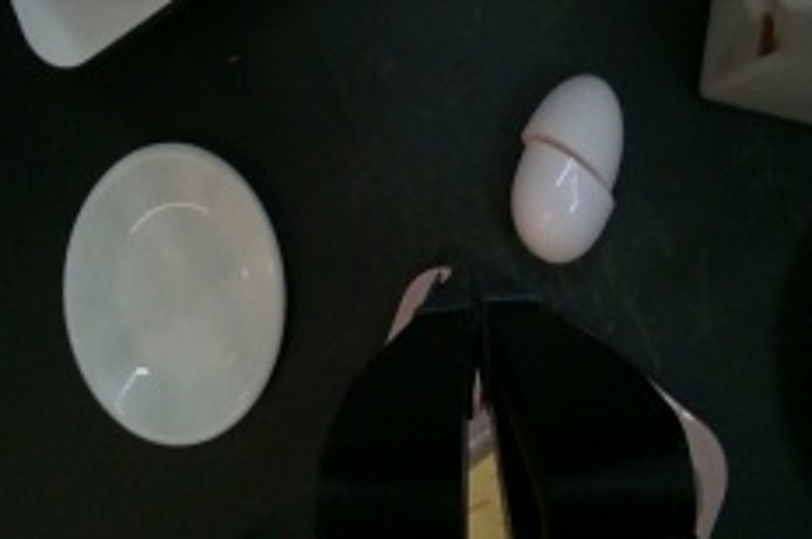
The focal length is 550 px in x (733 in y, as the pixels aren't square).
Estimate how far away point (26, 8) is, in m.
0.219
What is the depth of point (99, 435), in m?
0.259
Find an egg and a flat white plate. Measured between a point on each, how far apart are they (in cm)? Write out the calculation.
Egg: pixel (568, 162), depth ≈ 21.5 cm
Flat white plate: pixel (173, 295), depth ≈ 25.1 cm
Offset across the image ≈ 17.8 cm
Depth offset = 25.1 - 21.5 = 3.6 cm
Distance = sqrt(offset across the image^2 + depth offset^2) = sqrt(17.8^2 + 3.6^2) = 18.2 cm
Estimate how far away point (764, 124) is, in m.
0.242
